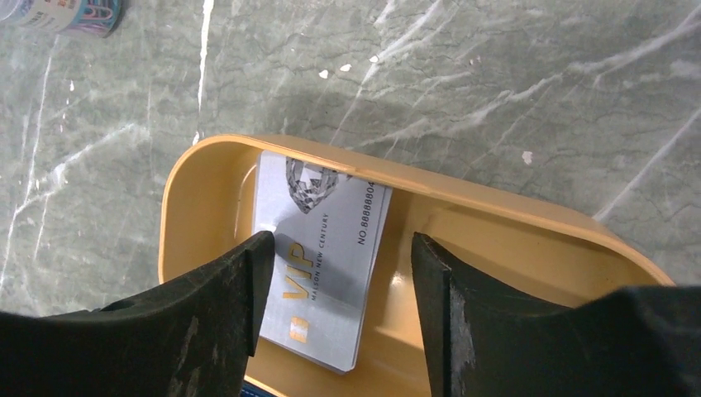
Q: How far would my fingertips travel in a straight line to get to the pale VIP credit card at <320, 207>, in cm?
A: Measured from the fingertips, the pale VIP credit card at <320, 207> is 1.9 cm away.
